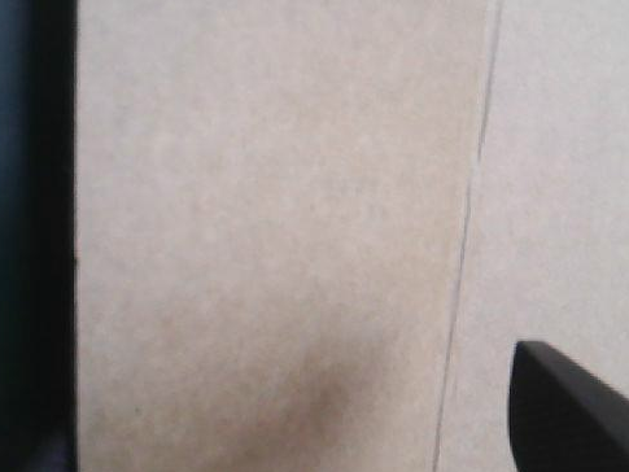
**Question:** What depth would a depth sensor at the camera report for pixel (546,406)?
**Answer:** Looks like 103 mm.

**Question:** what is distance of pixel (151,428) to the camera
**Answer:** Pixel (151,428) sits about 108 mm away.

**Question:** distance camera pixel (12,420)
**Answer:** About 105 mm from the camera.

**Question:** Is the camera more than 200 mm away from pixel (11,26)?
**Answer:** no

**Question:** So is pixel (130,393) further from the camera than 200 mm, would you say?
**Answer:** no

